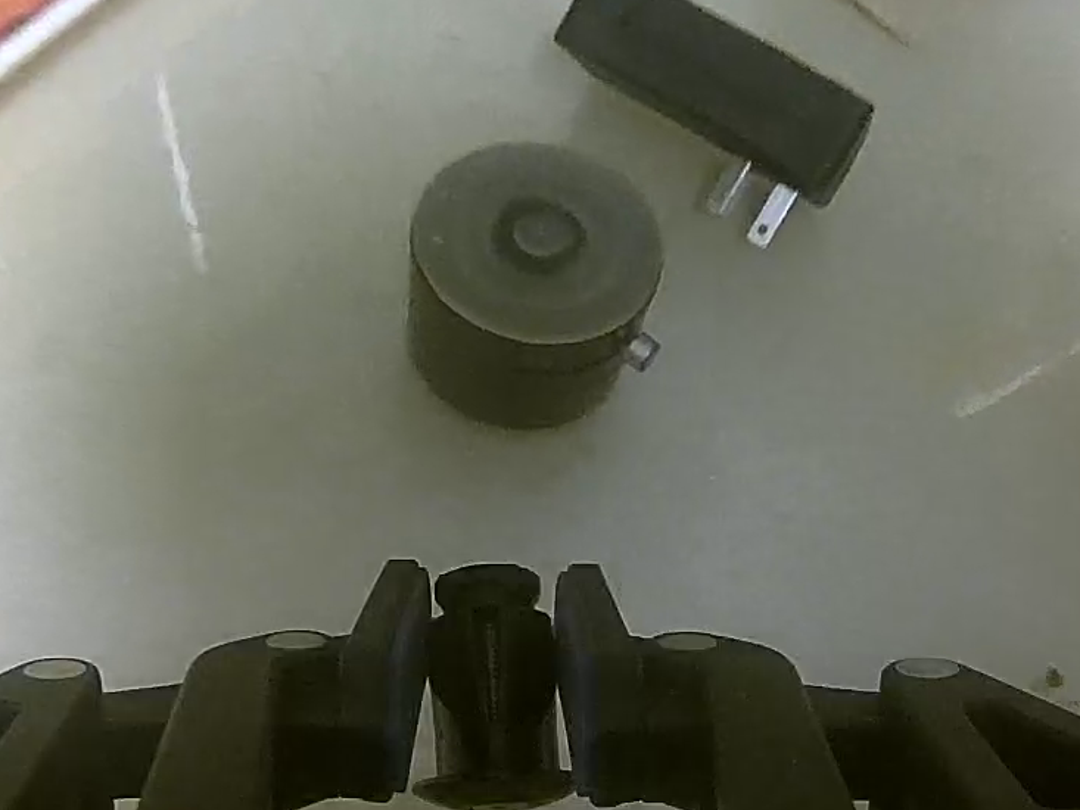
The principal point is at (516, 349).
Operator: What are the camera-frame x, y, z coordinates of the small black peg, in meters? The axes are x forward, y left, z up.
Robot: (0.136, 0.001, -0.045)
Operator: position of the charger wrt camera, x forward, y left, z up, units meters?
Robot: (0.282, -0.059, 0.063)
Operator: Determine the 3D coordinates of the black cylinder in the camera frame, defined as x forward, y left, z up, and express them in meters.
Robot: (0.242, -0.009, 0.008)
